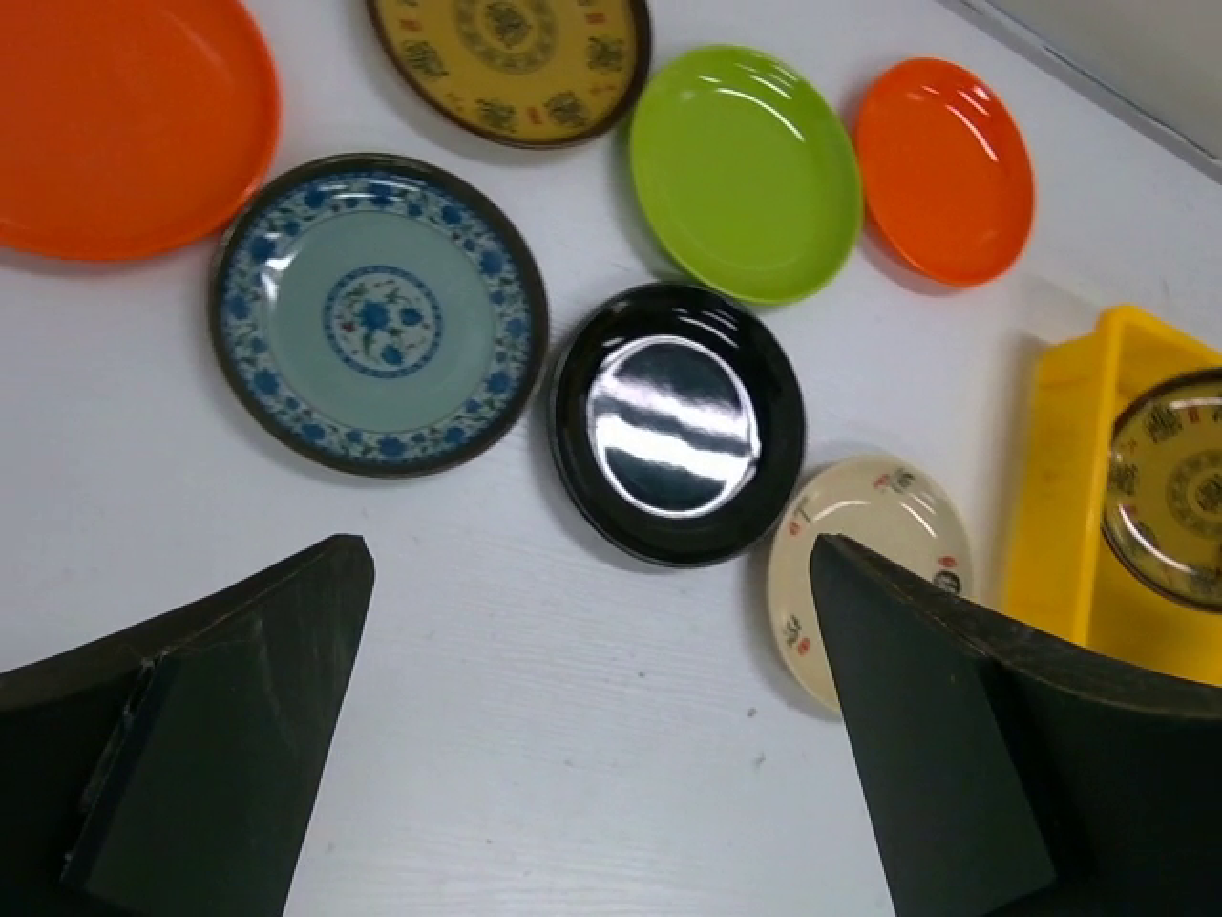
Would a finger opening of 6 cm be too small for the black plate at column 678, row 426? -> yep
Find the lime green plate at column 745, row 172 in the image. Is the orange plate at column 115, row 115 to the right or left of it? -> left
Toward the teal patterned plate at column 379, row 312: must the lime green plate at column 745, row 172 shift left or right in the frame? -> left
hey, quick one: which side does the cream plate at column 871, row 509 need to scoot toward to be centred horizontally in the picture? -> left
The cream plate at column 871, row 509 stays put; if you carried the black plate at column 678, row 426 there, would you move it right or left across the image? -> right
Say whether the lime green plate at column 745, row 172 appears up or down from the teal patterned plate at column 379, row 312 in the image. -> up
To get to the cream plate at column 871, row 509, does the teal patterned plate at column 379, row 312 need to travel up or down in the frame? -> down
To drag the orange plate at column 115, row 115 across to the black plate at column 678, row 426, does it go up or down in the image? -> down
